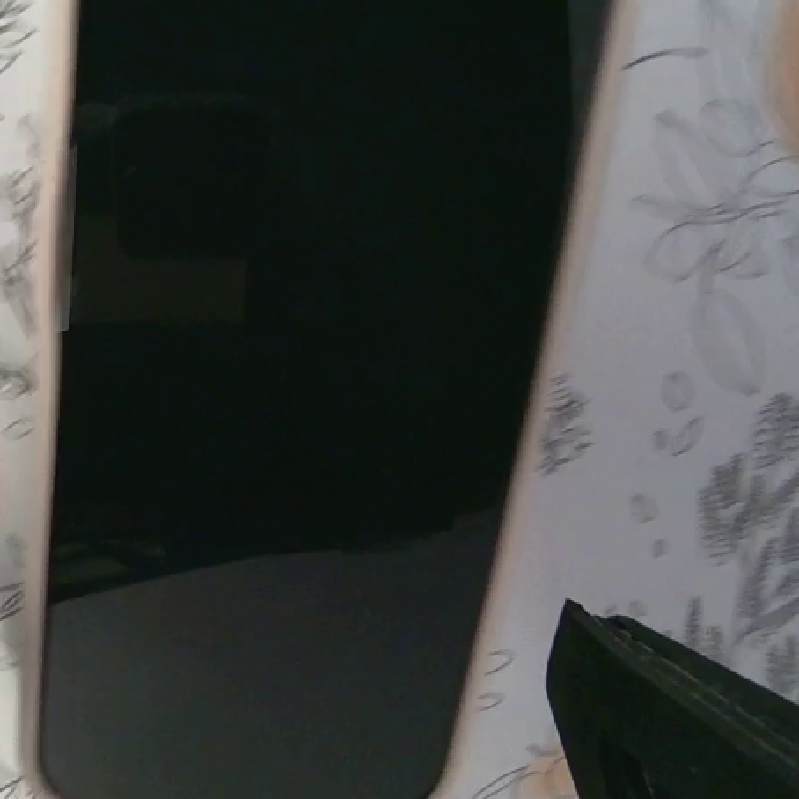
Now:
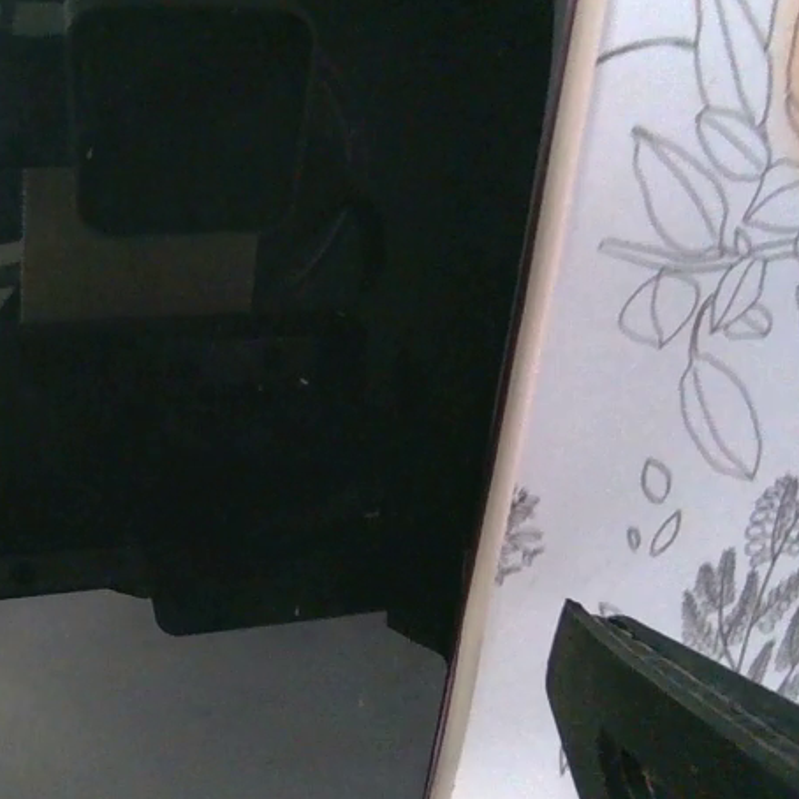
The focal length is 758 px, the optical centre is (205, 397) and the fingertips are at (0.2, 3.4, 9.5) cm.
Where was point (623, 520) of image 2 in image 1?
[652, 423]
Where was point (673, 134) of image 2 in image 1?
[684, 120]
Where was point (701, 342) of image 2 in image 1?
[711, 279]
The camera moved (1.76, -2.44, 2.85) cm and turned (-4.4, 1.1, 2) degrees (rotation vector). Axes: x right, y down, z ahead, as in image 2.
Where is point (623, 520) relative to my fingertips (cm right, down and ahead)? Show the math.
Match in image 1: (652, 423)
Lens distortion: small
With the camera's turn undone = (652, 423) rotated by (4.4, -1.1, -2) degrees = (633, 350)
Parallax in y = 350 - 520 = -170 px
Pixels from centre = 350 - 397 = -47 px
Depth = (focal length * move down - pixels from centre * move ahead) / parallax = (758 * (-2.44) - (-47) * 2.85) / (-170) = (-1849.52 - (-133.95)) / (-170) = -1715.57 / (-170) = 10.1 cm
Right of the camera = (x - centre x) * depth / focal length = (623 - 205) * 10.1 / 758 = 5.6 cm
Down from the camera = (y - centre y) * depth / focal length = (520 - 397) * 10.1 / 758 = 1.6 cm
From the fingertips = (right, down, depth) - fingertips = (5.6, 1.6, 10.1) - (0.2, 3.4, 9.5) = (5.4, -1.8, 0.6) cm
Would the fingertips close on that exact spot? no
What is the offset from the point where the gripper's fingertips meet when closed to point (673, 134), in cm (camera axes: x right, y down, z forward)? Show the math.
Match in image 1: (684, 120)
Lens distortion: small
With the camera's turn undone = (684, 120) rotated by (4.4, -1.1, -2) degrees = (668, 39)
Parallax in y = 39 - 134 = -95 px
Pixels from centre = 39 - 397 = -358 px
Depth = (focal length * move down - pixels from centre * move ahead) / parallax = (758 * (-2.44) - (-358) * 2.85) / (-95) = (-1849.52 - (-1020.3)) / (-95) = -829.22 / (-95) = 8.7 cm
Right of the camera = (x - centre x) * depth / focal length = (673 - 205) * 8.7 / 758 = 5.4 cm
Down from the camera = (y - centre y) * depth / focal length = (134 - 397) * 8.7 / 758 = -3.0 cm
From the fingertips = (right, down, depth) - fingertips = (5.4, -3.0, 8.7) - (0.2, 3.4, 9.5) = (5.2, -6.4, -0.8) cm
Would the fingertips close on that exact spot? no
